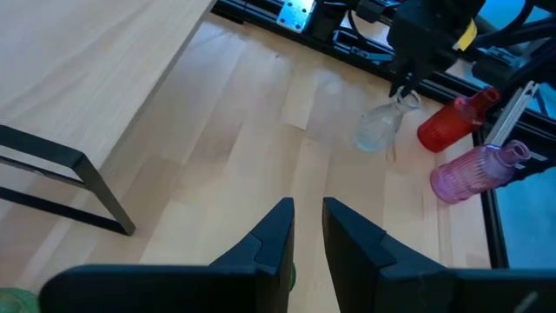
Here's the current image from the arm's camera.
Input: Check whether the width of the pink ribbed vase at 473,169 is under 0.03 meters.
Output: No.
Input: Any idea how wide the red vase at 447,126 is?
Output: Roughly 0.058 meters.
